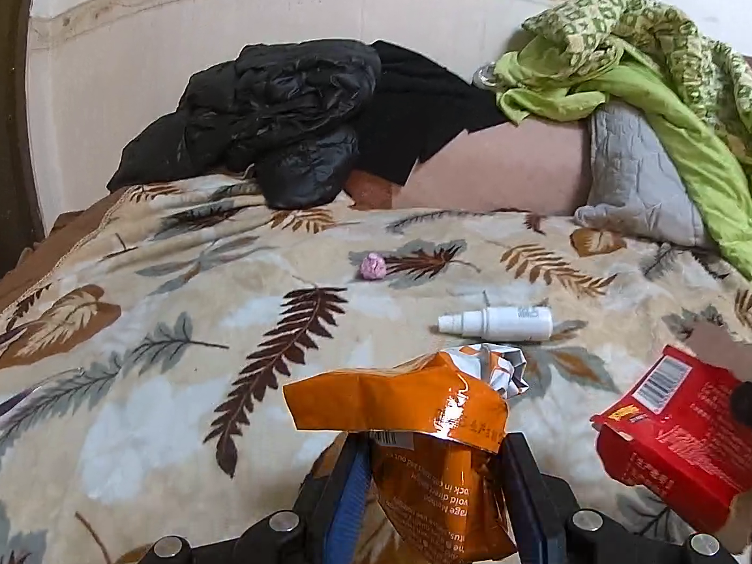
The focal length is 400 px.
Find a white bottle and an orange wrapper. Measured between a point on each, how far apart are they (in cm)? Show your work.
White bottle: at (497, 322), depth ≈ 33.8 cm
Orange wrapper: at (432, 416), depth ≈ 9.6 cm
Gap in the image plane ≈ 6.3 cm
Depth gap = 33.8 - 9.6 = 24.2 cm
Distance = √(gap in the image plane² + depth gap²) = √(6.3² + 24.2²) = 25.0 cm
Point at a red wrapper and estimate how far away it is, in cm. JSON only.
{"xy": [672, 437], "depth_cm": 14.9}
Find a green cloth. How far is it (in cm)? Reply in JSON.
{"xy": [610, 42], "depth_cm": 62.5}
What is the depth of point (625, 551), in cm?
6.5
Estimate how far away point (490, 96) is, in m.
0.699
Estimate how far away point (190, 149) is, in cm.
54.1
